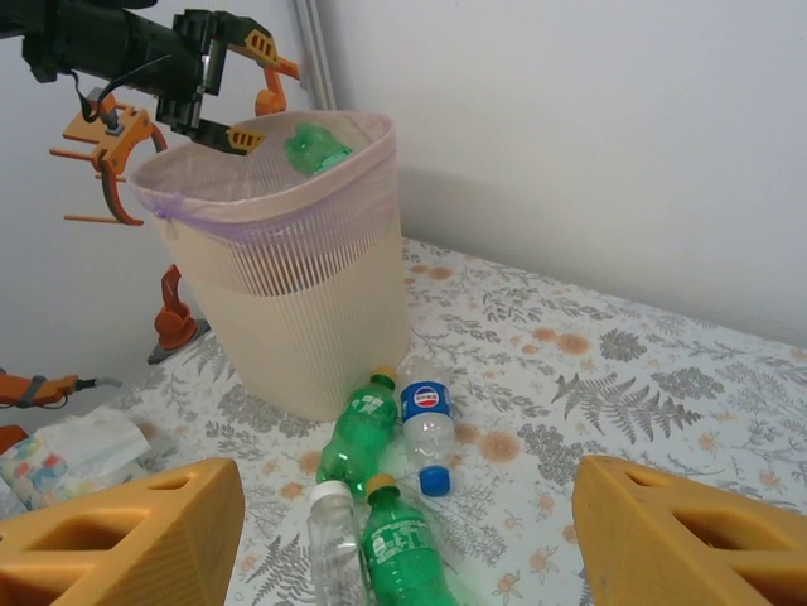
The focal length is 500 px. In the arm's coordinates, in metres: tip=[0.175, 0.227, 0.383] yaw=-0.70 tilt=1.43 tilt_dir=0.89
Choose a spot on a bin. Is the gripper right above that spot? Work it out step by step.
Bin: at (290, 291)
Where the gripper would land: below the image
Error right in the image ≈ -0.134 m
Error up in the image ≈ 0.345 m
Image right, in the arm's axes = (cos(yaw), sin(yaw)) = (cos(-0.70), sin(-0.70)) = (0.765, -0.644)
Image up, in the arm's axes = (-sin(yaw), cos(yaw)) = (0.644, 0.765)
Move = error right × image right + error up × image up = -0.134 × (0.765, -0.644) + 0.345 × (0.644, 0.765) = (0.120, 0.350) m
Target = tip + move = (0.175, 0.227) + (0.120, 0.350) = (0.295, 0.577) m
Distance to move = √(0.120² + 0.350²) = 0.370 m
Lined up (within 0.02 m)? 0.370 ≥ 0.02, so no
